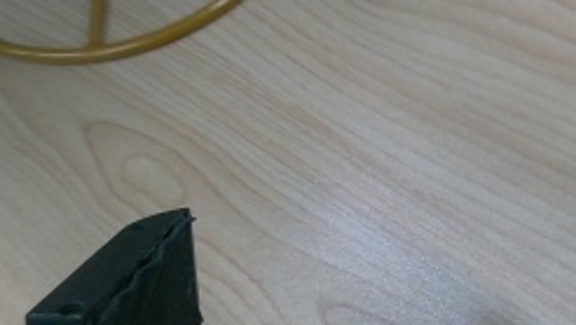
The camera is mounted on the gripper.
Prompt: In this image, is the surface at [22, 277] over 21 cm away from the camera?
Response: nope

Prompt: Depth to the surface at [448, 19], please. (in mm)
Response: Looks like 173 mm.

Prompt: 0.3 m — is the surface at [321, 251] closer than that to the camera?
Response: yep

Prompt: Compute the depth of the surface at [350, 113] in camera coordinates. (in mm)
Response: Maybe 163 mm.

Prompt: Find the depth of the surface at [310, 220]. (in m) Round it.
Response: The surface at [310, 220] sits about 0.15 m away.

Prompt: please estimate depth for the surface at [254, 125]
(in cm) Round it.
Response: Roughly 17 cm.

